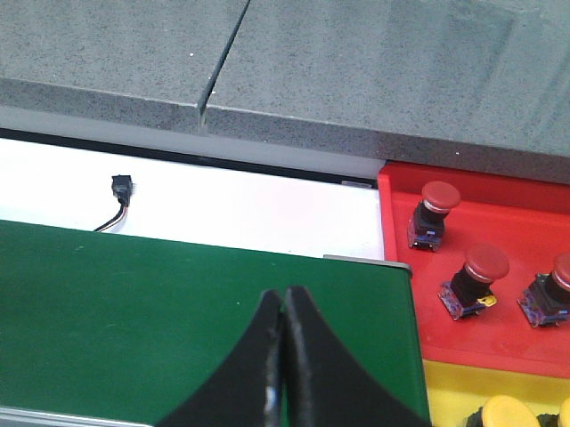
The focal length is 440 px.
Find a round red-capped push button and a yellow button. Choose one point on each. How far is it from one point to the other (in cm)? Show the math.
Round red-capped push button: at (485, 260), depth ≈ 38.5 cm
Yellow button: at (503, 411), depth ≈ 29.6 cm
Gap in the image plane ≈ 9.4 cm
Depth gap = 38.5 - 29.6 = 8.9 cm
Straight-line distance = √(gap in the image plane² + depth gap²) = √(9.4² + 8.9²) = 12.9 cm
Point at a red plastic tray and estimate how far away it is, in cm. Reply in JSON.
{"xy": [519, 215], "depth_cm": 53.8}
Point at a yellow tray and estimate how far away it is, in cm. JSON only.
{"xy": [460, 389], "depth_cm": 37.7}
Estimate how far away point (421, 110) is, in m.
0.516
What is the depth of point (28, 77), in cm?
48.9
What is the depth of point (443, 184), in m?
0.449
